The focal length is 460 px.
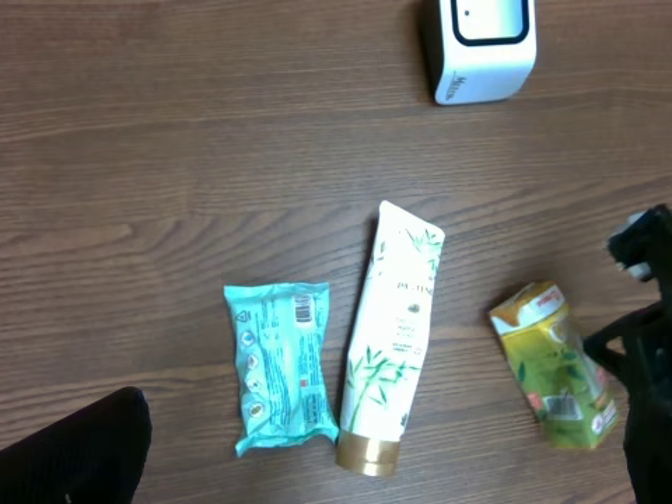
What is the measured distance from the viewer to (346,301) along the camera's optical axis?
39.9cm

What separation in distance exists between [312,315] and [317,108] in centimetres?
19.6

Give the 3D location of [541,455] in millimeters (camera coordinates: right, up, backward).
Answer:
(182, -181, -385)

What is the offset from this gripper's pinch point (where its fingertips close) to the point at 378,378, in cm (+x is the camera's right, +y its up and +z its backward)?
(2.5, -6.5, -25.7)

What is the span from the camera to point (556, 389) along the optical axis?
0.358 meters

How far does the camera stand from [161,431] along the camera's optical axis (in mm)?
370

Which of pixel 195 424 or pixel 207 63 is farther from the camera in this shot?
pixel 207 63

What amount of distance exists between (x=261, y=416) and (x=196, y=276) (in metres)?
0.128

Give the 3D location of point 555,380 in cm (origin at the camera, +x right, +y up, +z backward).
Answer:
(18.0, -10.6, -35.7)

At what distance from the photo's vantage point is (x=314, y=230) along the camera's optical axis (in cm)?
40.9

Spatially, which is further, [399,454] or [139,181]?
[139,181]

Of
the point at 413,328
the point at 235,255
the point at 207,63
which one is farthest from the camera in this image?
the point at 207,63

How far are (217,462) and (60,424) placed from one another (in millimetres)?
322

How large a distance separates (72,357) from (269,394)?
159 mm

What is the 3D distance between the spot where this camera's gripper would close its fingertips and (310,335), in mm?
274

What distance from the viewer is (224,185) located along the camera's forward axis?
0.412 metres

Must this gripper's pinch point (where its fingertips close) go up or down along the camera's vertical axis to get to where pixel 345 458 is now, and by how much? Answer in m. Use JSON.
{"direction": "down", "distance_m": 0.122}

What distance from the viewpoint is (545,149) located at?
442 mm

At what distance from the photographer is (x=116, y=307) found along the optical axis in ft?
1.266

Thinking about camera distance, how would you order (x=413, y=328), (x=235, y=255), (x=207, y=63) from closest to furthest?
(x=413, y=328) → (x=235, y=255) → (x=207, y=63)

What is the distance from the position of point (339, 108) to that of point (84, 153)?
8.86 inches

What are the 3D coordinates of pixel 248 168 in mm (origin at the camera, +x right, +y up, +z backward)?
(-77, 74, -416)

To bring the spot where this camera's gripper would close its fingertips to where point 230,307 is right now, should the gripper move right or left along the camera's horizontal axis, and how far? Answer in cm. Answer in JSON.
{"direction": "left", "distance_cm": 9.6}

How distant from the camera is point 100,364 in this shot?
0.377 meters

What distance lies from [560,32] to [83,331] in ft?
1.786

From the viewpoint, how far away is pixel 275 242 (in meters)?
0.405

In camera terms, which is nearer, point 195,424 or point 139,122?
point 195,424
